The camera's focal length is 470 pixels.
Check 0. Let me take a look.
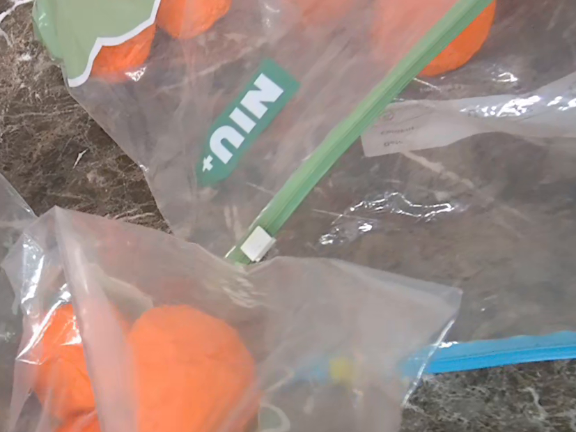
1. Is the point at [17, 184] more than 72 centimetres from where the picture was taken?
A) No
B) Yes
A)
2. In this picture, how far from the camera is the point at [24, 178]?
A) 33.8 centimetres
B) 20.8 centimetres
A)
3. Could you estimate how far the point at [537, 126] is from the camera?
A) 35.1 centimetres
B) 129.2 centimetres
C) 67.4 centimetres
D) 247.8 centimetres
A)
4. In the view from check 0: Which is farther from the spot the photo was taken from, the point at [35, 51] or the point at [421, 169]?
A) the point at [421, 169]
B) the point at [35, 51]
B)
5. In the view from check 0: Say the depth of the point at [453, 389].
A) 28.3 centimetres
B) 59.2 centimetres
A)
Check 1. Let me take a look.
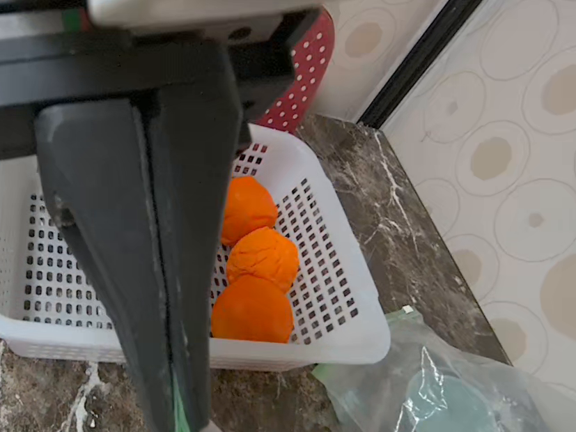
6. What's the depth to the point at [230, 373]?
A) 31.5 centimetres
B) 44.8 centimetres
B)
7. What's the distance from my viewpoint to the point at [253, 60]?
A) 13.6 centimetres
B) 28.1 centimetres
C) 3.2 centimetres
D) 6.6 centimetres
A)
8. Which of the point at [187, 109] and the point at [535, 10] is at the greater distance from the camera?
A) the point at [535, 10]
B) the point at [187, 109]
A)
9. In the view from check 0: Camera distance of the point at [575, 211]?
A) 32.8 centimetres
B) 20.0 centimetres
A)
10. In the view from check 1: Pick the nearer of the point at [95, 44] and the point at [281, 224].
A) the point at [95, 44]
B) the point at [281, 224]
A)
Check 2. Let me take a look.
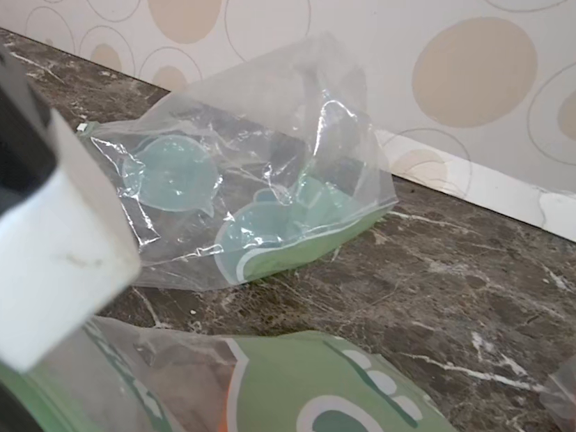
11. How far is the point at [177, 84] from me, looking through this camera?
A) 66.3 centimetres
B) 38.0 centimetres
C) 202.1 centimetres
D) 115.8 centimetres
A)
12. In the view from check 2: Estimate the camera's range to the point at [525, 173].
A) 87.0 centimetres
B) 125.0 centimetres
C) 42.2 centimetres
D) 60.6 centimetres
D)
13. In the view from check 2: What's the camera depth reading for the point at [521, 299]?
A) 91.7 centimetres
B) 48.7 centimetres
B)
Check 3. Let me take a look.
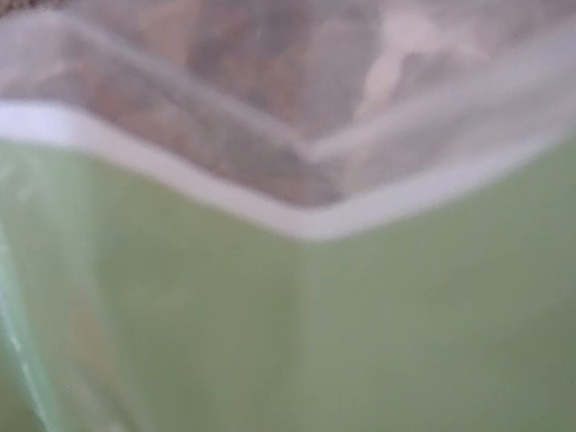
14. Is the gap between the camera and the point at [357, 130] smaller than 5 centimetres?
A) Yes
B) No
B)
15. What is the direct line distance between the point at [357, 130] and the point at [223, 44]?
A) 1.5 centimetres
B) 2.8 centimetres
B)
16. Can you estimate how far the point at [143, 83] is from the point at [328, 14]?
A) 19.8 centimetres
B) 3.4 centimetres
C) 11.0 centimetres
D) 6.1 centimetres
B)
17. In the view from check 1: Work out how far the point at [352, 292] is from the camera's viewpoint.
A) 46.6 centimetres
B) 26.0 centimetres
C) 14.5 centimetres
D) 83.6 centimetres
A)
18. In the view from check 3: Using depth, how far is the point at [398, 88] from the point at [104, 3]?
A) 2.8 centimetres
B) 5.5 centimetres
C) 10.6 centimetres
B)
